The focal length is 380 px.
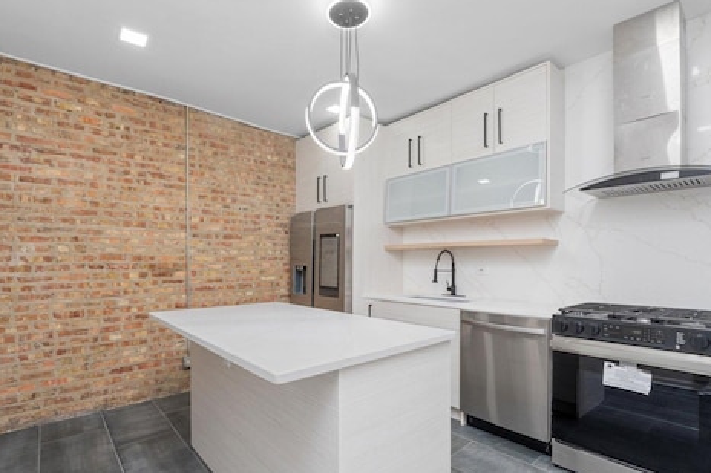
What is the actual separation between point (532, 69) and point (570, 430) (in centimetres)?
243

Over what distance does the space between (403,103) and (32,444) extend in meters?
3.83

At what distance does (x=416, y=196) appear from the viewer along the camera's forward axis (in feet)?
11.7

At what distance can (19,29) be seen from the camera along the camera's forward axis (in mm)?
2493

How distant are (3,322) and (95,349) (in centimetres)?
61

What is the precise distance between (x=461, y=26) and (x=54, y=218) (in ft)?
10.4

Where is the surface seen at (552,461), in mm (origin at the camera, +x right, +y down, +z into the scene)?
(1186, 1367, 2207)

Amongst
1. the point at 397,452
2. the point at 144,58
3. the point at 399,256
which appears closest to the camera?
the point at 397,452

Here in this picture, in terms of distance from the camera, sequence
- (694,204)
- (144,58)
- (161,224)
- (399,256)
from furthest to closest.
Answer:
(399,256), (161,224), (144,58), (694,204)

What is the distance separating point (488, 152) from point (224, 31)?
6.73 ft

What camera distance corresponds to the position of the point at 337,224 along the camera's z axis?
3.65 m

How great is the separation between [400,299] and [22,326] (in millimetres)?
2842

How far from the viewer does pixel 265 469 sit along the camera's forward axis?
1.63m

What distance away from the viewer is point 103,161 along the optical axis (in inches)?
124

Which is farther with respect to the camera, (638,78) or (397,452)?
(638,78)

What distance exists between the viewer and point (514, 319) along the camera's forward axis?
2.46 m

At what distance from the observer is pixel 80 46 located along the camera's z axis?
106 inches

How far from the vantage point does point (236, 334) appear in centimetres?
167

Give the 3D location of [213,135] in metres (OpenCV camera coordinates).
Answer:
(-1.39, -0.97, 3.82)

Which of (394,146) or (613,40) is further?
(394,146)

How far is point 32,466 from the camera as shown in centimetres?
218

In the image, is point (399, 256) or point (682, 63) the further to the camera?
point (399, 256)

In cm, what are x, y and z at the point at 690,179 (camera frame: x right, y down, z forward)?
(181, -29, 211)
